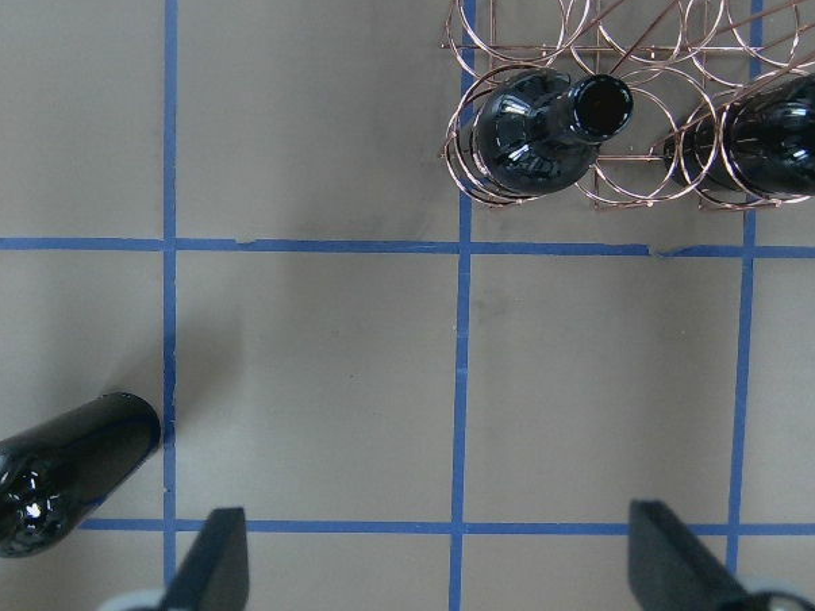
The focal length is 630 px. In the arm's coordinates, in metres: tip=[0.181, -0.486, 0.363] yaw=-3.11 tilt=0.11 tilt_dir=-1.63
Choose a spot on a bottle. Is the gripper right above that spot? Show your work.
Bottle: at (535, 137)
Where the gripper would land: (398, 356)
Offset right in the image: about 0.070 m
Offset up in the image: about 0.136 m
Image right, in the arm's axes = (cos(yaw), sin(yaw)) = (cos(-3.11), sin(-3.11)) = (-1.000, -0.032)
Image up, in the arm's axes = (-sin(yaw), cos(yaw)) = (0.032, -1.000)
Move = offset right * image right + offset up * image up = 0.070 * (-1.000, -0.032) + 0.136 * (0.032, -1.000) = (-0.066, -0.138) m
New position = tip + move = (0.181, -0.486) + (-0.066, -0.138) = (0.115, -0.624) m
Distance to move = sqrt((-0.066)^2 + (-0.138)^2) = 0.153 m
Lined up (within 0.02 m)? 0.153 >= 0.02, so no
